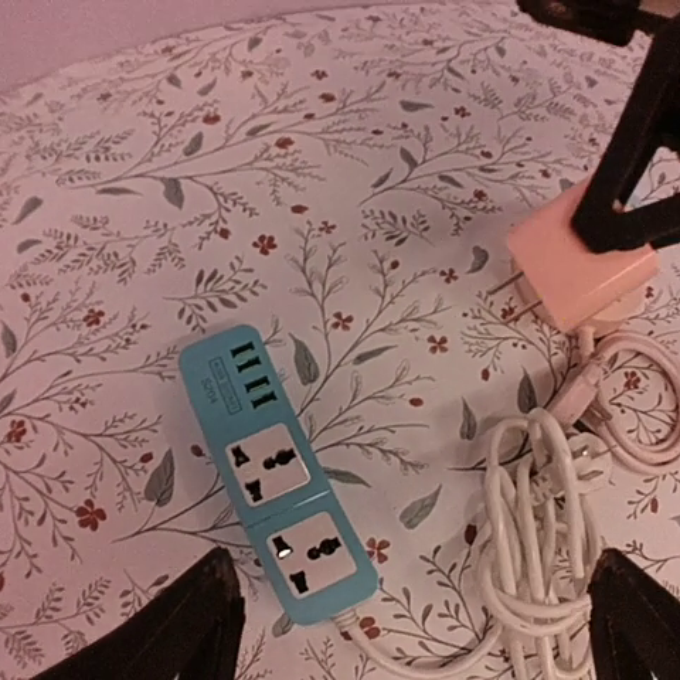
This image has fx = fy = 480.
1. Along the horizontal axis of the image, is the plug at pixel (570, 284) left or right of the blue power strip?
right
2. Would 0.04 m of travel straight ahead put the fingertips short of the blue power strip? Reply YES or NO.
YES.
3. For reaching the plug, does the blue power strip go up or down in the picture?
up
